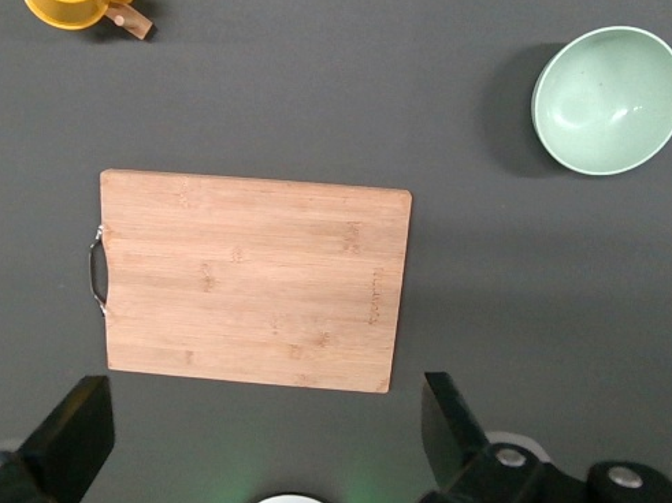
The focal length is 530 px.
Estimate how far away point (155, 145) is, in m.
0.563
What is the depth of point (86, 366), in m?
0.632
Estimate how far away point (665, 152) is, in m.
0.540
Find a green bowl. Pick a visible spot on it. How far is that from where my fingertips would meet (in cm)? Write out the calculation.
Where the fingertips would meet: pixel (269, 408), depth ≈ 16.4 cm
Green bowl: pixel (609, 93), depth ≈ 52.1 cm
Ahead = object depth − fingertip depth = 52.1 − 16.4 = 35.7 cm
Right of the fingertips ≈ 31.4 cm
Down from the fingertips ≈ -17.6 cm
Distance = √(ahead² + right² + down²) = √(35.7² + 31.4² + (-17.6)²) = 50.7 cm
